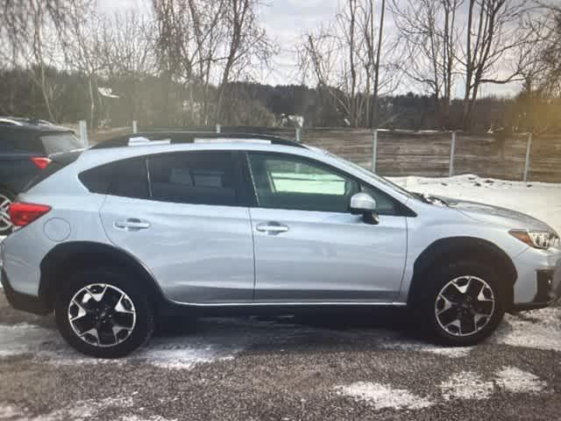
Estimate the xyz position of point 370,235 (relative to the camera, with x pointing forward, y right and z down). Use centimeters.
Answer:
(310, 65, 18)

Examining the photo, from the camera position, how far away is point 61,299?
10.0 ft

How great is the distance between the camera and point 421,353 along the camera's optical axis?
3.26 meters

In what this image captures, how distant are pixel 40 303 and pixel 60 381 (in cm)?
59

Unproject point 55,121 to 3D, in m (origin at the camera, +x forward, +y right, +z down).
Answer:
(19.08, -9.94, -3.93)

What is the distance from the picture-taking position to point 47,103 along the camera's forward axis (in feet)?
56.0

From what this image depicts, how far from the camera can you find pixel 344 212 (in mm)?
3133

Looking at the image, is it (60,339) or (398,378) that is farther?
(60,339)

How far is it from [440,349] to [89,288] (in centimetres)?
265

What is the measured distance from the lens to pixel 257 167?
3.52 m

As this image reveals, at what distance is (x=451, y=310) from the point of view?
328cm

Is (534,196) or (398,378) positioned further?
(534,196)

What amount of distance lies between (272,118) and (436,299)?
22112mm

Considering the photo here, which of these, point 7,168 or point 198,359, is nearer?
point 198,359

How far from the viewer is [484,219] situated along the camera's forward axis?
3.27 meters

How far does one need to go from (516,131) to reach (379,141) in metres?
6.36

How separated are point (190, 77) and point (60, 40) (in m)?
5.63

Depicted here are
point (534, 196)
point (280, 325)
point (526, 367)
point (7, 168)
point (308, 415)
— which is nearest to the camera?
point (308, 415)

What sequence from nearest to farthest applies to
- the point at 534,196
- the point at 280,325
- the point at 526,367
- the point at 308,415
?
the point at 308,415 → the point at 526,367 → the point at 280,325 → the point at 534,196

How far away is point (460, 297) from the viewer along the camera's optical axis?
3258 millimetres

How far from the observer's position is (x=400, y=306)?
10.6 feet

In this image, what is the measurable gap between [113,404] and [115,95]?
2215 cm

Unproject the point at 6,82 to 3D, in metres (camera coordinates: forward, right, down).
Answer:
(20.08, -12.74, -5.93)
